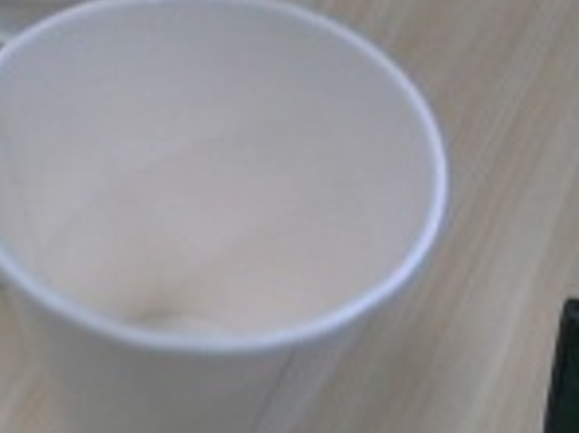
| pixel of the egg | Not in the image. |
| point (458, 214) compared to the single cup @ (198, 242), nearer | The single cup @ (198, 242). |
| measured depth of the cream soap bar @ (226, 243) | Not in the image. |
